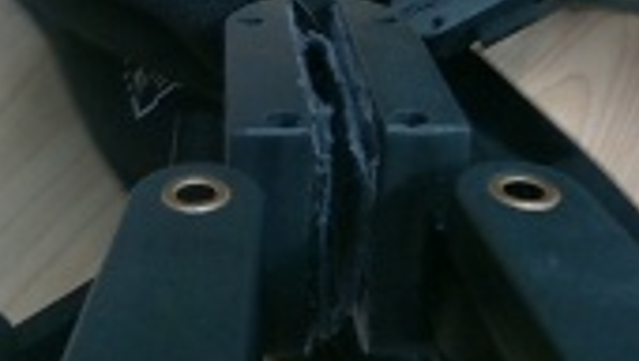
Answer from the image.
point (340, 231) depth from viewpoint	9.2 cm
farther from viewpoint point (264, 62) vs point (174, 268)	Point (264, 62)
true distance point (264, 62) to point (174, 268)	3.6 cm
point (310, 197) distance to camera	8.5 cm
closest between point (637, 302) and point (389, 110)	Point (637, 302)
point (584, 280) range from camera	6.6 cm
